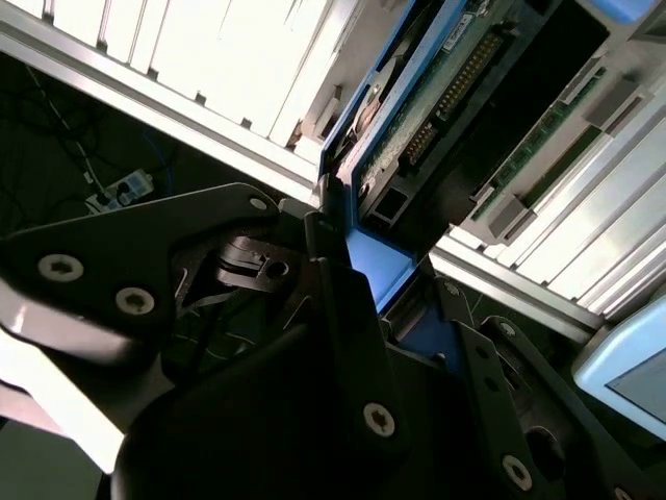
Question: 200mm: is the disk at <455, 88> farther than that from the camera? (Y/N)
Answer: N

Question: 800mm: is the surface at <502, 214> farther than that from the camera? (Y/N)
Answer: N

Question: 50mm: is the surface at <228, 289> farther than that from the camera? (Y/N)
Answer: Y

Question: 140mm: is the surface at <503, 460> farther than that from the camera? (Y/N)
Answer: N

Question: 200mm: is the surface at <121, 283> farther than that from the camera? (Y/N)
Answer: N

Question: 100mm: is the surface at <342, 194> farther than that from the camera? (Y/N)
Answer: Y

